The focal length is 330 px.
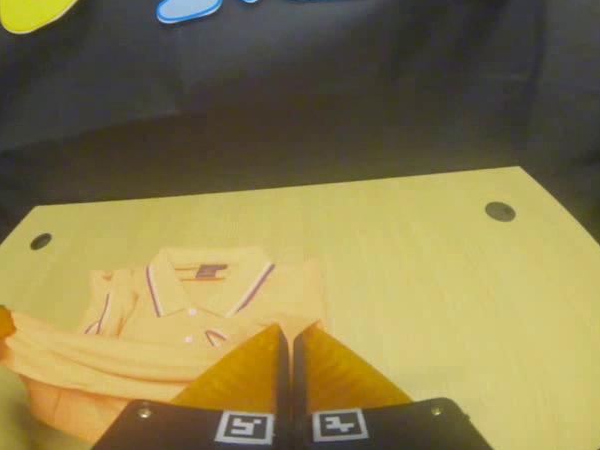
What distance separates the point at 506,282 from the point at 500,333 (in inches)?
3.39

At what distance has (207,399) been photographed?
8.7 centimetres

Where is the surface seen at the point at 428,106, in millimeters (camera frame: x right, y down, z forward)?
(222, -222, 477)

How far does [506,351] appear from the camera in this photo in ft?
0.88

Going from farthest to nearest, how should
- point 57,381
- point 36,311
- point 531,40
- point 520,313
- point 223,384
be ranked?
point 531,40
point 36,311
point 520,313
point 57,381
point 223,384

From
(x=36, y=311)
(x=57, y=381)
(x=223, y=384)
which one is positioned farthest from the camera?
(x=36, y=311)

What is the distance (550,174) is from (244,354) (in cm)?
72.0

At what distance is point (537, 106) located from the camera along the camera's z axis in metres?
0.46

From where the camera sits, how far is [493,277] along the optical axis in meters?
0.35

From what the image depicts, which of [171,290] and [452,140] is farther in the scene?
[452,140]

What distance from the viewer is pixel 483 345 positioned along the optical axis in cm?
28.3

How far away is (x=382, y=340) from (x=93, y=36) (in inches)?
26.16

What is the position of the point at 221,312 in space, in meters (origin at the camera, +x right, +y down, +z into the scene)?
(-0.089, 0.116, 0.349)

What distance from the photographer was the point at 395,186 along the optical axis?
54.4 centimetres

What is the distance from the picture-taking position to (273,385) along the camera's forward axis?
0.323 ft

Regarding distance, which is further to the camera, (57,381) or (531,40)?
(531,40)

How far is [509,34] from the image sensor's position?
37.4 cm

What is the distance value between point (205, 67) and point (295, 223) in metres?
0.31

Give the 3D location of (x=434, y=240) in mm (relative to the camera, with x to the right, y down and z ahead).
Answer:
(190, 29, 425)

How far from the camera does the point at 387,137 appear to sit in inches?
20.28

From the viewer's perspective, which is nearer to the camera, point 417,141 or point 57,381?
point 57,381

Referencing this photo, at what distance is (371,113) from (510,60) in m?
0.30

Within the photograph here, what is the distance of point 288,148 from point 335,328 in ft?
1.11
